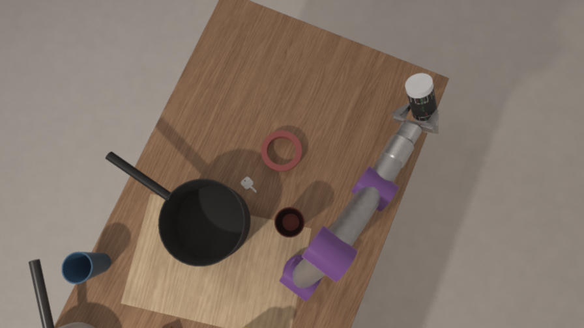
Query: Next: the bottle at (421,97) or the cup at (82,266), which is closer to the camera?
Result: The bottle.
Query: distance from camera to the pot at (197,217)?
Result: Approx. 37.3 in.
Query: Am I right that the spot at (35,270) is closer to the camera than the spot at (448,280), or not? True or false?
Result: True.
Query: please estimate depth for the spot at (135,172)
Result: Approx. 33.1 in.
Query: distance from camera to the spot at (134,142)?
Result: Approx. 74.1 in.
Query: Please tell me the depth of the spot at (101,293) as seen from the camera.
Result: Approx. 36.5 in.
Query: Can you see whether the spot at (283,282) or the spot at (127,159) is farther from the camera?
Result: The spot at (127,159).
